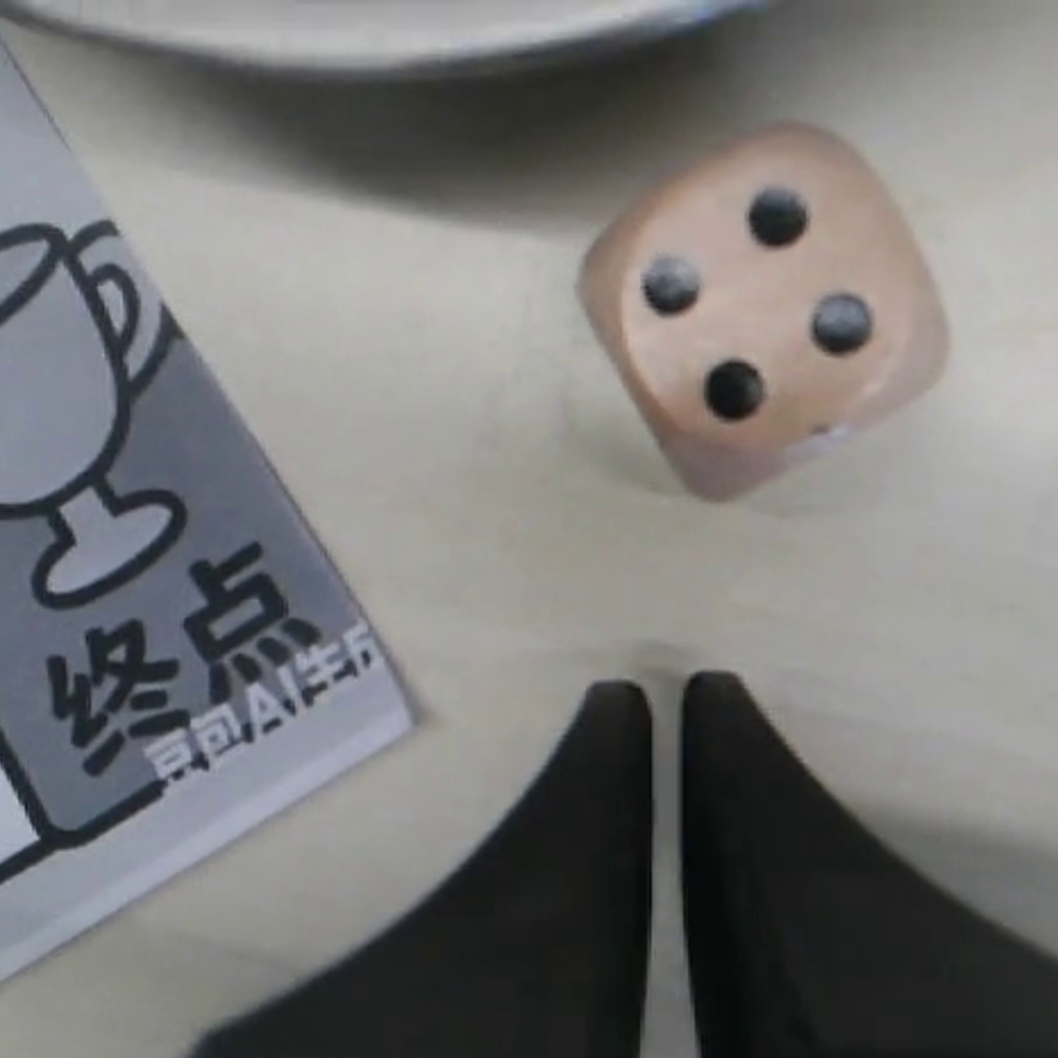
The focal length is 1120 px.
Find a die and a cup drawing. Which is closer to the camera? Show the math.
Die: at (770, 305), depth ≈ 10.3 cm
Cup drawing: at (101, 566), depth ≈ 14.0 cm
Compare the depths: 10.3 < 14.0
Closer to the camera: die
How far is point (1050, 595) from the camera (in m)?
0.133
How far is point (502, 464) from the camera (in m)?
0.136
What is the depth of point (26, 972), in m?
0.143
